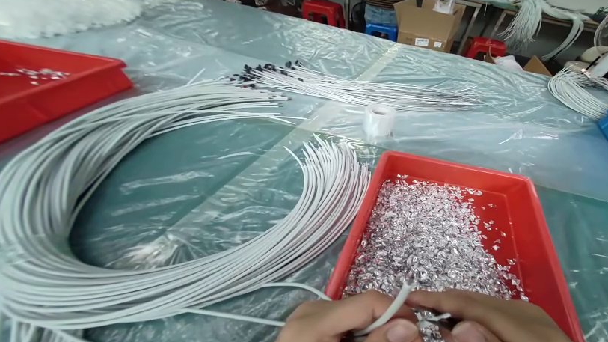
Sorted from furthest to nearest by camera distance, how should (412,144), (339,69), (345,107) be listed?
(339,69) > (345,107) > (412,144)

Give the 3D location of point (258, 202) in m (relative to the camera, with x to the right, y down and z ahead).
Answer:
(-0.057, 0.058, 0.381)

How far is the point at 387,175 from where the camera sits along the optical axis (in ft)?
1.237

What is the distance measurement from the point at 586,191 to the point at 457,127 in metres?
0.313

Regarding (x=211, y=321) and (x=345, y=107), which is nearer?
(x=211, y=321)

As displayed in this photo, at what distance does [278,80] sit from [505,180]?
1.903ft

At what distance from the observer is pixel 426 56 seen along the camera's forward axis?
2.448 feet

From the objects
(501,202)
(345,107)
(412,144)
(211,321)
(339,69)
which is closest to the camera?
(211,321)

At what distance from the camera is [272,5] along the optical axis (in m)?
2.965

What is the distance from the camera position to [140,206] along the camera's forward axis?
410 mm

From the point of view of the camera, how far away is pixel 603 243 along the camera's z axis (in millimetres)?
223

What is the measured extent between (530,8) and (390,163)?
2381 millimetres

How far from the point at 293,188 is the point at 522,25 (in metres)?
2.418

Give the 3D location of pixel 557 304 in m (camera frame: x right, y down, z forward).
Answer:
(0.248, 0.186, 0.164)

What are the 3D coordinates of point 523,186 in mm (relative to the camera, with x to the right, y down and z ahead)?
(327, 34, 271)

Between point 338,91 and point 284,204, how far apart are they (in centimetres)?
40.2

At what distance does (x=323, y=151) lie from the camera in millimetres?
428

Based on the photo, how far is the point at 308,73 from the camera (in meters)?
0.655

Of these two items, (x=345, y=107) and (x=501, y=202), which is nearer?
(x=501, y=202)

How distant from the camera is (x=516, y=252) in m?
0.246

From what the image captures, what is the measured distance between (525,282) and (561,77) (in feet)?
2.902

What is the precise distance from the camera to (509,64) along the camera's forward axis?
3.241ft
